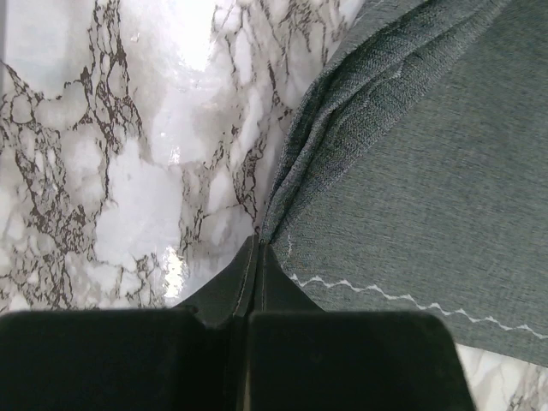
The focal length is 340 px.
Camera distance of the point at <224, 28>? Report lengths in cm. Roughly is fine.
16 centimetres

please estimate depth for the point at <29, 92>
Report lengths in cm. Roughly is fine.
15 centimetres

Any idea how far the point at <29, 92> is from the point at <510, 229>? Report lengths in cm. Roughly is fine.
27 centimetres

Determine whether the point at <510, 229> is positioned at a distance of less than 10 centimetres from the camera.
no

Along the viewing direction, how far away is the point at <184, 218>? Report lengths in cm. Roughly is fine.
17 centimetres

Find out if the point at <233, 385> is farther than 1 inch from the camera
yes

